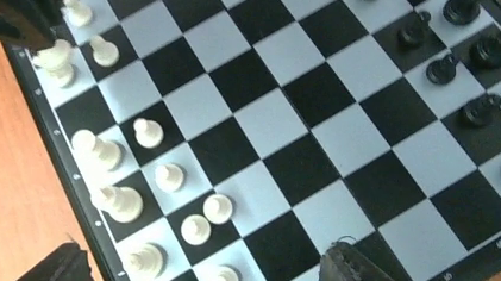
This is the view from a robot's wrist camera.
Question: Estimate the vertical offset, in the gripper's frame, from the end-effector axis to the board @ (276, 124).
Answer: 57 mm down

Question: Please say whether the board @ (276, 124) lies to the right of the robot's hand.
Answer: yes

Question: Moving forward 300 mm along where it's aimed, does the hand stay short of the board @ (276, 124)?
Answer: no

